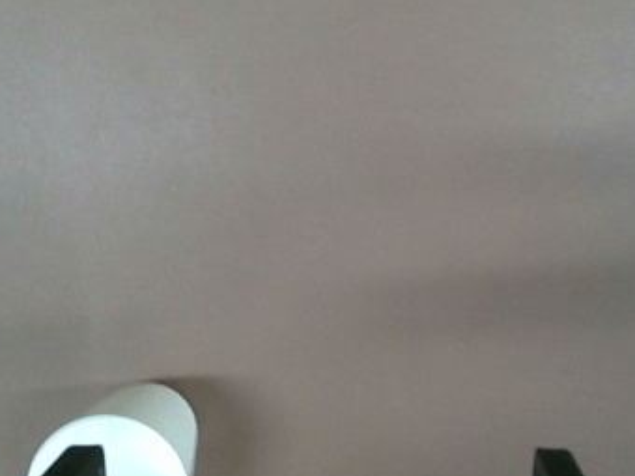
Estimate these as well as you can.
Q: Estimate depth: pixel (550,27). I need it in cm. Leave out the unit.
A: 40.7
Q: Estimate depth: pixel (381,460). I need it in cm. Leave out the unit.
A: 44.0
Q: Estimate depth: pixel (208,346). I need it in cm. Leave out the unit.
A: 43.2
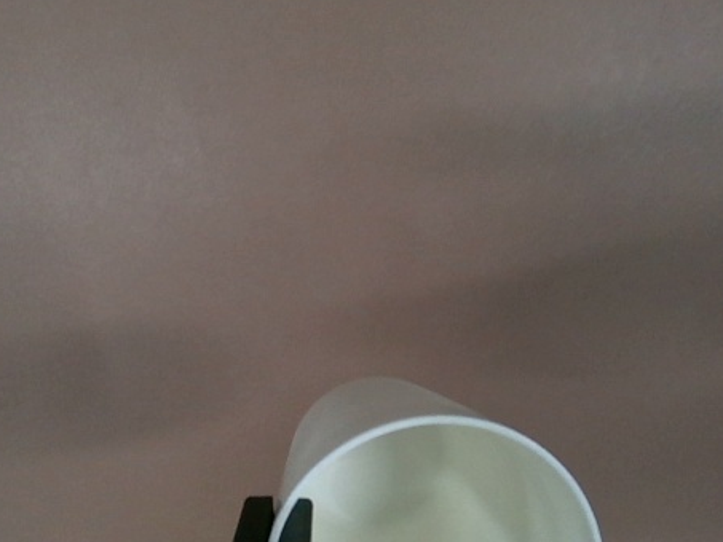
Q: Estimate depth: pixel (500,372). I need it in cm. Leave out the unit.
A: 38.0
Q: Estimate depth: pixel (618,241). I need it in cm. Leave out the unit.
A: 37.1
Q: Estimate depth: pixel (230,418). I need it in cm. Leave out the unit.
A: 37.0
